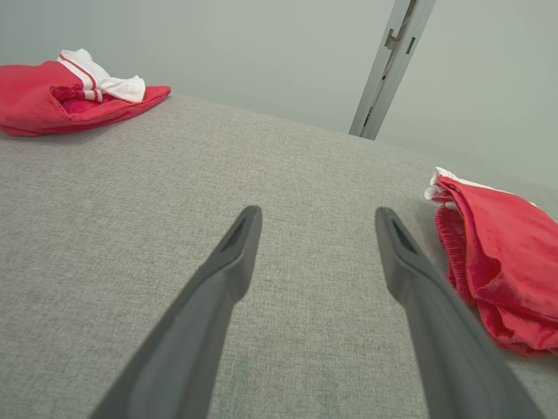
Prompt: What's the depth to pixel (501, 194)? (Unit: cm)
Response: 24.4 cm.

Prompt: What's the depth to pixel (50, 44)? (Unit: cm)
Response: 63.7 cm.

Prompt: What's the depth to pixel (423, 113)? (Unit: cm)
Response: 67.8 cm.

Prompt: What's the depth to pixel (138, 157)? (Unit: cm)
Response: 27.6 cm.

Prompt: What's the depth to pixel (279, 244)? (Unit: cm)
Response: 22.3 cm.

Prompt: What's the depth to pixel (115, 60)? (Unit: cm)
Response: 65.1 cm.

